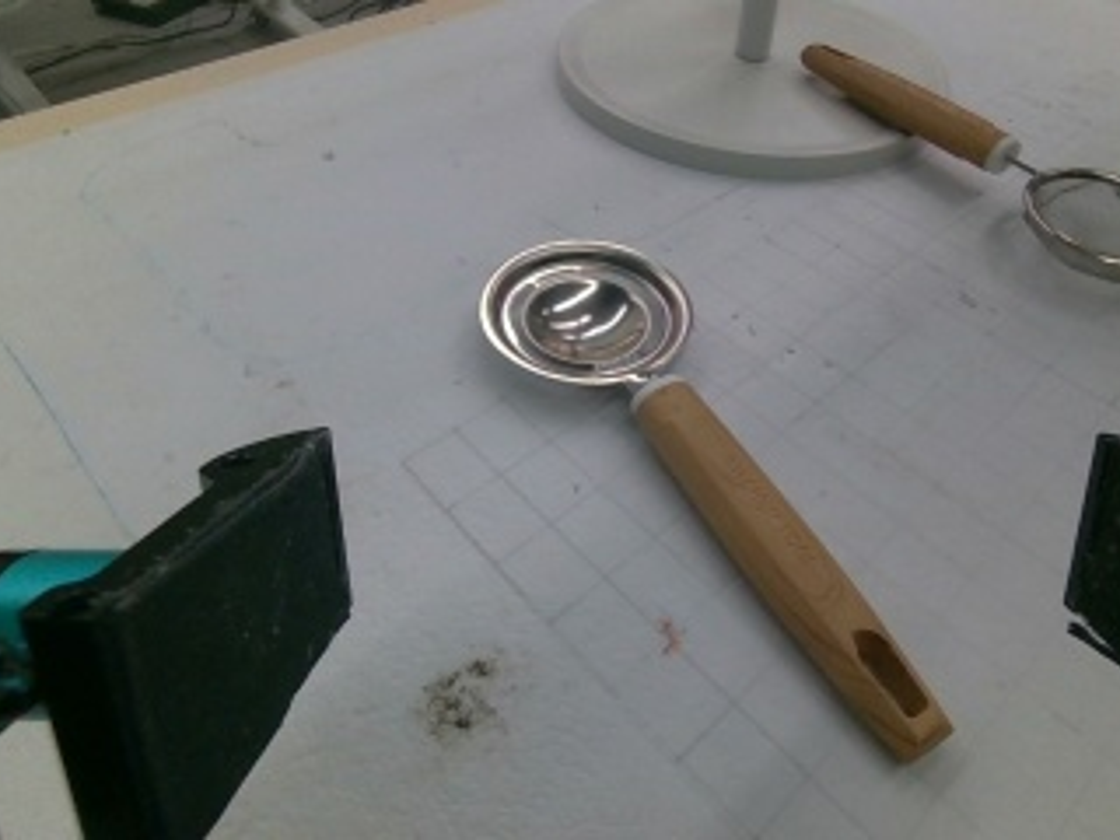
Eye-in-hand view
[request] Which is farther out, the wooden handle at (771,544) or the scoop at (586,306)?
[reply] the scoop
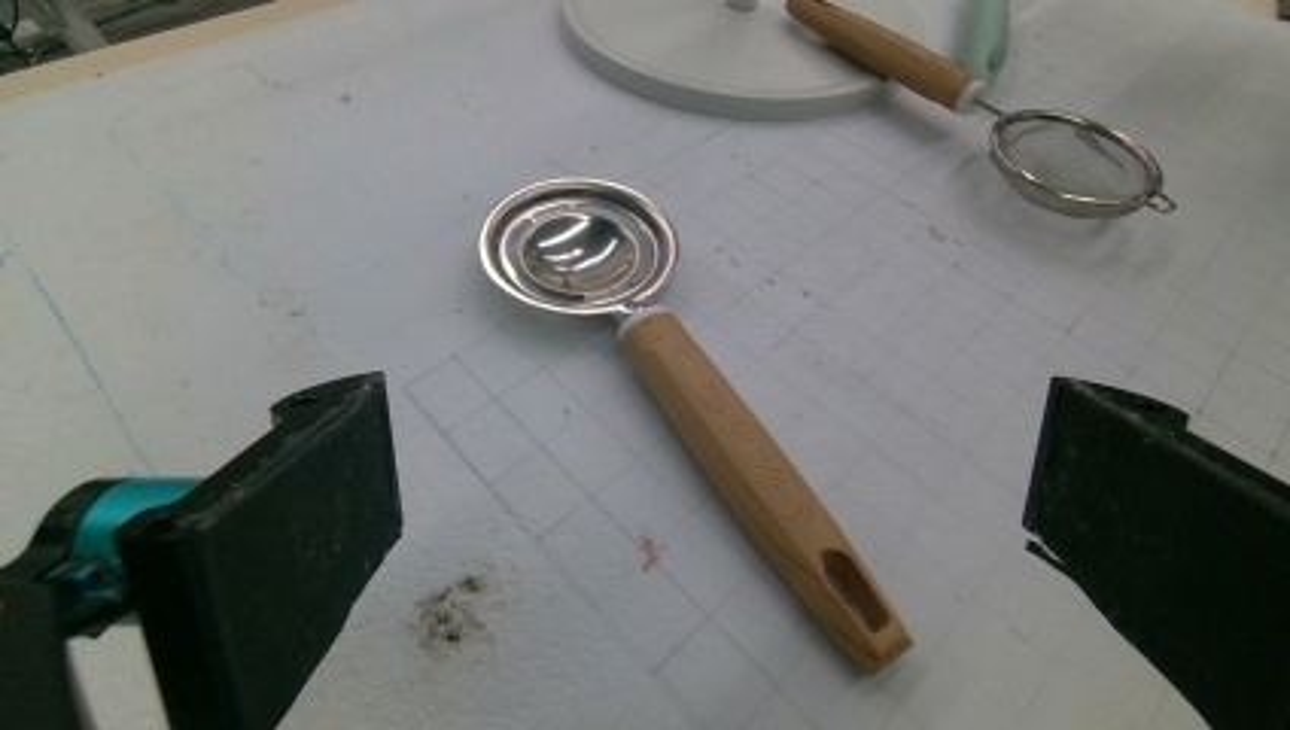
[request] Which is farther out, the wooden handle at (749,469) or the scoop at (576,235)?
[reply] the scoop
